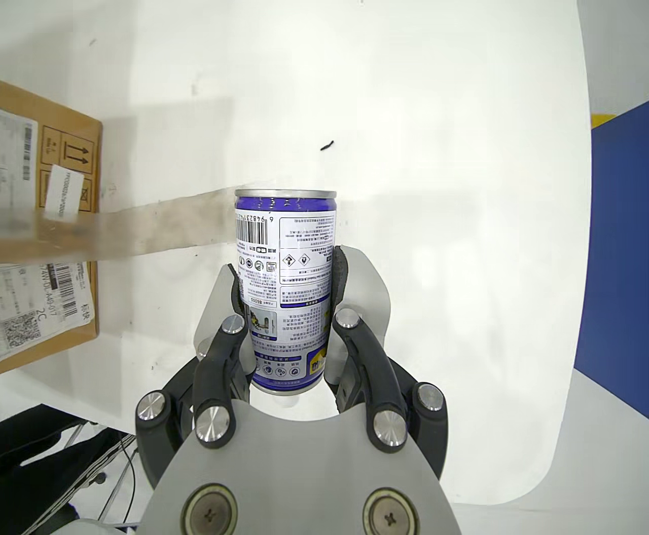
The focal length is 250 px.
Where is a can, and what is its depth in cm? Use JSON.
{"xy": [285, 229], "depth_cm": 9.3}
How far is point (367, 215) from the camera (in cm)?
18.7
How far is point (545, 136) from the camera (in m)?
0.151
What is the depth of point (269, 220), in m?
0.093
